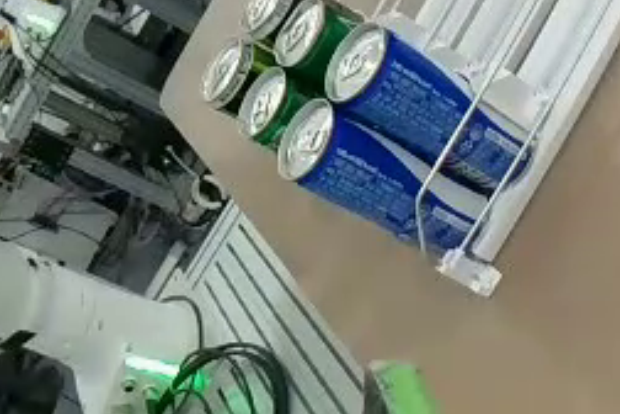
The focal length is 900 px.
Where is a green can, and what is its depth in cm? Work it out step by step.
Position in the image: (318, 25)
Edges: (292, 72), (335, 3)
Size in the image = √((335 - 292)² + (72 - 3)²) = 81 px
True size ≈ 5.4 cm
Distance = focal length × true size / size in the image = 900 × 5.4 / 81 = 60.0 cm
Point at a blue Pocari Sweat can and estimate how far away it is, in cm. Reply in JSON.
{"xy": [389, 87], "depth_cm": 48.4}
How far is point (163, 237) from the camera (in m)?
3.18
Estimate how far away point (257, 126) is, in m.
0.58
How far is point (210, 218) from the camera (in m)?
2.94
